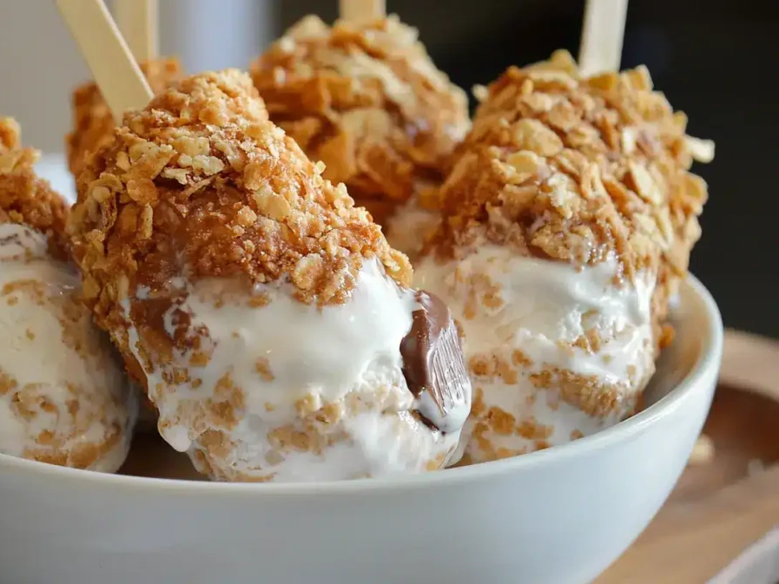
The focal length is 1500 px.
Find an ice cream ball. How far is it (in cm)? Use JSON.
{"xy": [260, 298], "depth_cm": 24.7}
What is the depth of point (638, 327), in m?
0.28
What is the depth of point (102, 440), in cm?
27.2
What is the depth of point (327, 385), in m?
0.25
